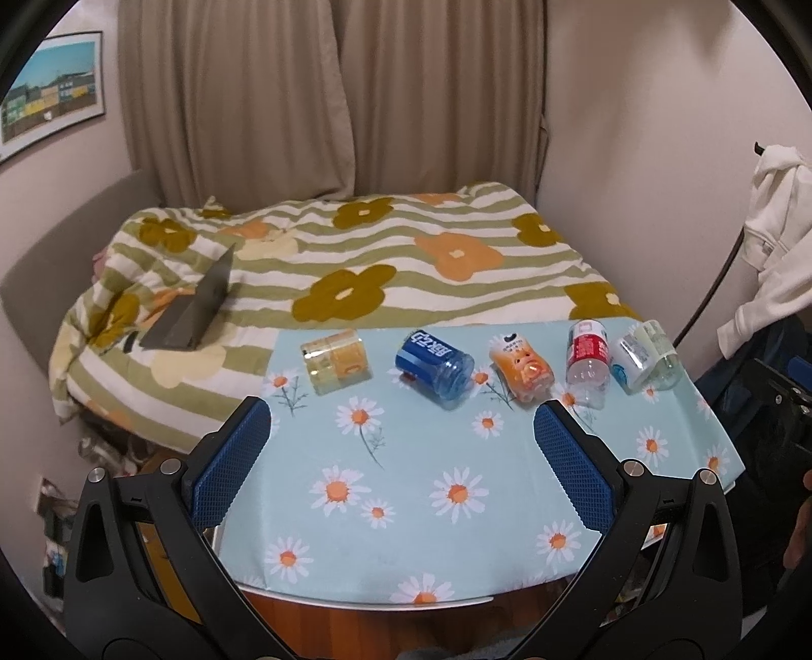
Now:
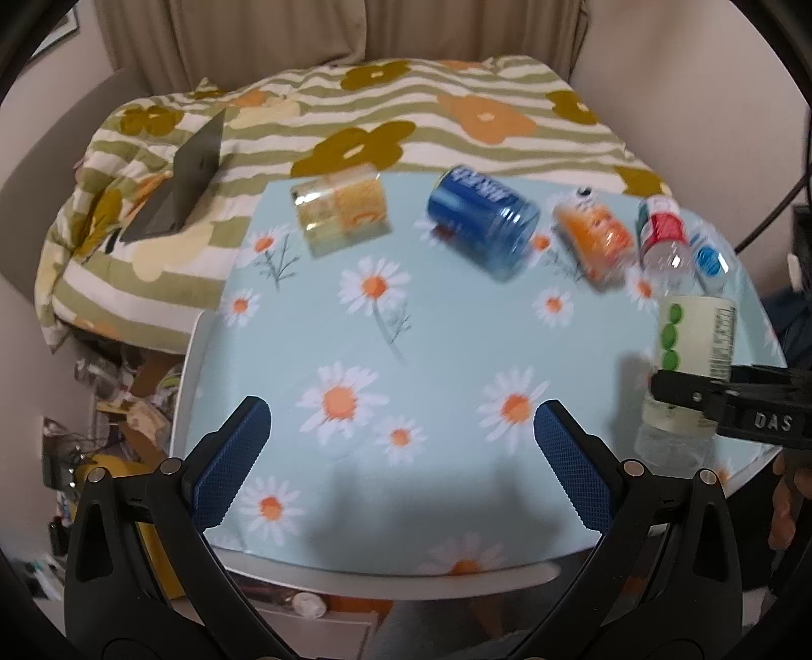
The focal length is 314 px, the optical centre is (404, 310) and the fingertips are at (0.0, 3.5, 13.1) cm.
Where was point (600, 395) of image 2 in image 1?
[521, 482]
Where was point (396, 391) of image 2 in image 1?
[376, 484]
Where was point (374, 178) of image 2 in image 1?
[358, 341]
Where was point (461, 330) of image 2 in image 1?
[419, 444]
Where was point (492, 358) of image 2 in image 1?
[440, 461]
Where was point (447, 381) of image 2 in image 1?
[409, 477]
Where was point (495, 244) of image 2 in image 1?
[440, 386]
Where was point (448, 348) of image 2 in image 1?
[410, 456]
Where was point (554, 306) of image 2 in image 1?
[488, 424]
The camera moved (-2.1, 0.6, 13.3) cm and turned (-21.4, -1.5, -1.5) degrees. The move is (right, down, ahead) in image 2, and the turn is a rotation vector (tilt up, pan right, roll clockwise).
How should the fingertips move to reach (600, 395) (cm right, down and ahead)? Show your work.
In image 1: (521, 482)
Lens distortion: too large to triangulate
Depth by eye: about 21.9 cm
Right of the camera: about 16.5 cm
Down from the camera: about 7.1 cm
Offset = (right, down, depth) - fingertips = (16.5, 7.1, 21.9) - (0.0, 3.5, 13.1) = (16.5, 3.6, 8.8) cm
Between the fingers? no
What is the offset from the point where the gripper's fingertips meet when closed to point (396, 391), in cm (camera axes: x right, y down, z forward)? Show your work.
In image 1: (376, 484)
Lens distortion: too large to triangulate
Depth by eye: about 22.9 cm
Right of the camera = (x - centre x) * depth / focal length = (396 - 404) * 22.9 / 314 = -0.6 cm
Down from the camera = (y - centre y) * depth / focal length = (391 - 310) * 22.9 / 314 = 5.9 cm
Offset = (right, down, depth) - fingertips = (-0.6, 5.9, 22.9) - (0.0, 3.5, 13.1) = (-0.6, 2.4, 9.8) cm
Between the fingers? no
